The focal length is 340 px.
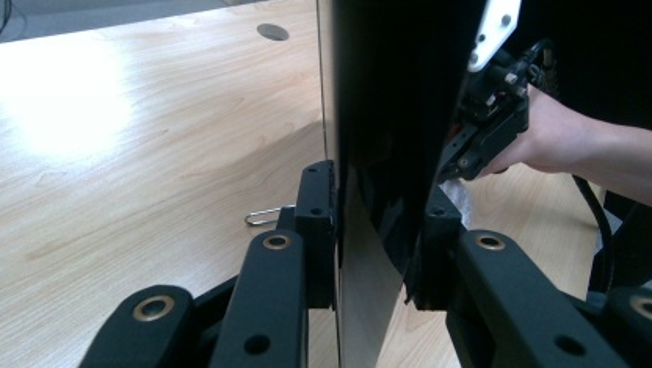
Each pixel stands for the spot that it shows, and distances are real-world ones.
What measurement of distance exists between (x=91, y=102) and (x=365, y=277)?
35.5 cm

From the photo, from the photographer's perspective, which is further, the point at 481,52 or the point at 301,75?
the point at 301,75

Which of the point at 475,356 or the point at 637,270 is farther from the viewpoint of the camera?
the point at 637,270

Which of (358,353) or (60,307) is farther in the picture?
(60,307)

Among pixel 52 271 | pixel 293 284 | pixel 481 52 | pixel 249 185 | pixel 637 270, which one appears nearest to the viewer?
pixel 293 284

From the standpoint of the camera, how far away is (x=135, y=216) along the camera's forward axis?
0.265 meters

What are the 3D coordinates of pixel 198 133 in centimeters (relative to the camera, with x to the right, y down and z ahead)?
(-12.7, -5.0, 33.8)

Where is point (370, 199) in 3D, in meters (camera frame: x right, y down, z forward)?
(0.008, 0.003, 0.064)

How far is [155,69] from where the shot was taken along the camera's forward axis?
0.384 metres

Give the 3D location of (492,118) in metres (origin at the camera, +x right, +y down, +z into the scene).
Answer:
(0.120, -0.047, 0.244)

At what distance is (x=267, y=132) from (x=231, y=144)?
0.045 m

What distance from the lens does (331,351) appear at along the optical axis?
9.50 inches

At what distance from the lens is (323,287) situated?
8.5cm

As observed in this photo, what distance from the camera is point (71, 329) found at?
20.7cm

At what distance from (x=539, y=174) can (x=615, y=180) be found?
15.7cm

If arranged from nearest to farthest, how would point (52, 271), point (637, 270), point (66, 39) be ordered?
1. point (52, 271)
2. point (66, 39)
3. point (637, 270)

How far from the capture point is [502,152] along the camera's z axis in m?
0.265

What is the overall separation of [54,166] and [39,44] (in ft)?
0.584

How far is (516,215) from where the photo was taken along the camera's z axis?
1.294ft

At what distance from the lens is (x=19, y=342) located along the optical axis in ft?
0.647

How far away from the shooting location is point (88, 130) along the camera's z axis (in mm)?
304

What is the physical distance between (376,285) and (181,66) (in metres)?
0.401

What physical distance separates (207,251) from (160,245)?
1.36 inches
